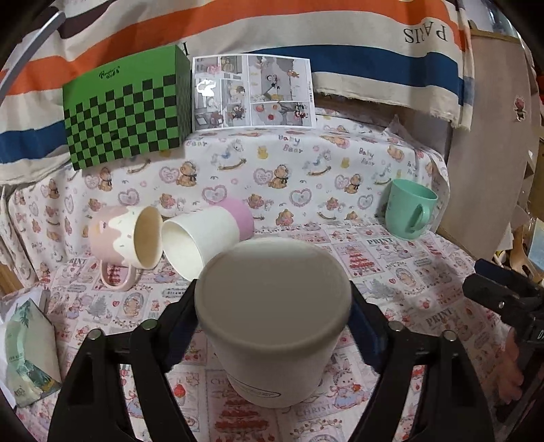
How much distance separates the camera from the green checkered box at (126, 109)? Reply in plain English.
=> The green checkered box at (126, 109) sits 0.174 m from the camera.
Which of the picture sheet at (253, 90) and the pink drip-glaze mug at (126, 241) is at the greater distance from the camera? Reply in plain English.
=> Measured from the camera, the farther of the picture sheet at (253, 90) and the pink drip-glaze mug at (126, 241) is the picture sheet.
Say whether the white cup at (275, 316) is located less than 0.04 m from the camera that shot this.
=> no
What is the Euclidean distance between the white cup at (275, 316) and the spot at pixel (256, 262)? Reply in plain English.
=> Between the white cup at (275, 316) and the spot at pixel (256, 262), the distance is 0.033 m.
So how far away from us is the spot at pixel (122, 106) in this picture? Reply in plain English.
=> The range from the camera to the spot at pixel (122, 106) is 0.170 m.
